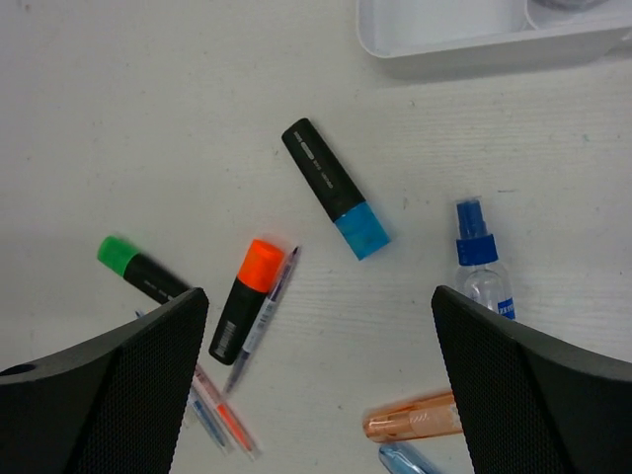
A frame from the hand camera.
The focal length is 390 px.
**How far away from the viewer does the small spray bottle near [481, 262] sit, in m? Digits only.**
0.229

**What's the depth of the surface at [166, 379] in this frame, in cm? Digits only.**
11.3

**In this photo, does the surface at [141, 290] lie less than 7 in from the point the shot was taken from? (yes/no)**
No.

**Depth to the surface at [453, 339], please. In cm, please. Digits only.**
12.9

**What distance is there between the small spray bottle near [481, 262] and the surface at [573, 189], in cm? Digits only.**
7.2

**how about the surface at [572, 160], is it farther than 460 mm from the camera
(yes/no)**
No.

